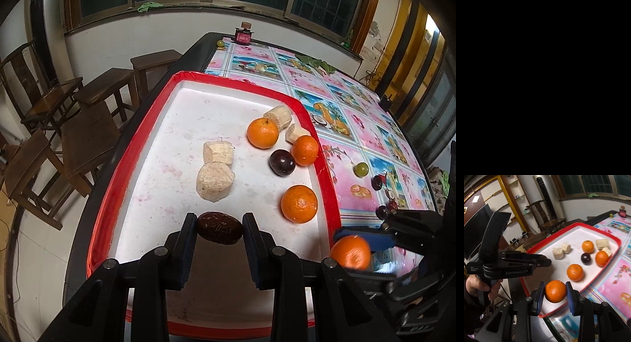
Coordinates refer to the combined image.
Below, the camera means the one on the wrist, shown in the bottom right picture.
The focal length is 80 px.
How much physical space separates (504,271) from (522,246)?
156.3 centimetres

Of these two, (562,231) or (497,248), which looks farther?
(562,231)

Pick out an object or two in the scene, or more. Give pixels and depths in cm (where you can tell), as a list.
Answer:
- patterned tablecloth (623, 277)
- orange (555, 291): 9.5 cm

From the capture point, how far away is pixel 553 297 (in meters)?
0.09

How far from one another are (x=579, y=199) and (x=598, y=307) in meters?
1.81

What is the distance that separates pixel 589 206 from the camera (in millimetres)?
1128

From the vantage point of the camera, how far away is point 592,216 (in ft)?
4.01

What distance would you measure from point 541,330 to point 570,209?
2058 mm

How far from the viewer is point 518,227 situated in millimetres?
1777

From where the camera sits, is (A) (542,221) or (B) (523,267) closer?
(B) (523,267)

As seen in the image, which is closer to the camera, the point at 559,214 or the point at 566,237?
the point at 566,237

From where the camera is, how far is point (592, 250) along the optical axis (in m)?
0.19

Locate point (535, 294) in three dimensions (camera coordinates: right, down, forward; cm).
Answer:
(-1.5, 4.2, 8.6)

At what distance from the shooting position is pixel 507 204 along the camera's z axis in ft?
4.44

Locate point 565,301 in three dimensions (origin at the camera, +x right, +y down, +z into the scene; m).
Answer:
(0.035, 0.088, 0.141)

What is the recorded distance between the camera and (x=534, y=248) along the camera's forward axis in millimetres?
274

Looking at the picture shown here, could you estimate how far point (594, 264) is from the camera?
17.3 centimetres

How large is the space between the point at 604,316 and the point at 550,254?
228 millimetres
